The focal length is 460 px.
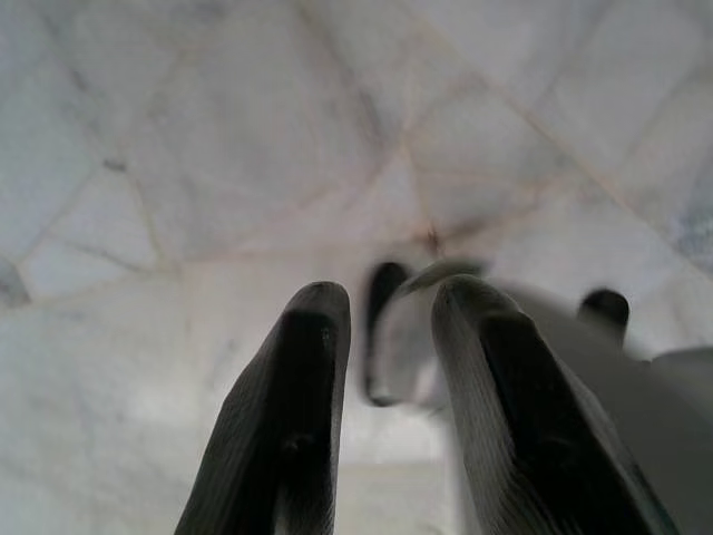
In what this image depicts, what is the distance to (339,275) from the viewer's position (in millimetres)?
647

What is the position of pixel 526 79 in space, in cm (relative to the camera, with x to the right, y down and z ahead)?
(23.7, -26.6, 63.7)

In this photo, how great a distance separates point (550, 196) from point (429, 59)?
0.260 metres

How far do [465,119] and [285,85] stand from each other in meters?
0.258

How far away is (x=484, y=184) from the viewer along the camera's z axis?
0.642 m

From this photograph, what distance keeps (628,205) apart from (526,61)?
253 mm

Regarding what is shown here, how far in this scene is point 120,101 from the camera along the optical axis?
638 millimetres

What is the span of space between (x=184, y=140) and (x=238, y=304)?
246 mm

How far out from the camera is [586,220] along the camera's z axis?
64.6cm

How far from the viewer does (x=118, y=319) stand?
2.147 ft

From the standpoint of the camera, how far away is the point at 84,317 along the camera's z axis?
2.148 ft

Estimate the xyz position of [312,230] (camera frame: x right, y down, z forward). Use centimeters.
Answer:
(-6.7, -5.3, 64.5)

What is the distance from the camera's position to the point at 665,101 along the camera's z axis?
2.104 feet

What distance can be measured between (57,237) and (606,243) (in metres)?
0.794

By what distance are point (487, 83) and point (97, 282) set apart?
62.8 cm

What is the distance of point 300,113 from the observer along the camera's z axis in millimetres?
638

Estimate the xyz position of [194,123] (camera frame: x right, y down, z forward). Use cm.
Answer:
(-23.4, -20.5, 63.9)

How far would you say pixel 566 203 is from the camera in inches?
25.38
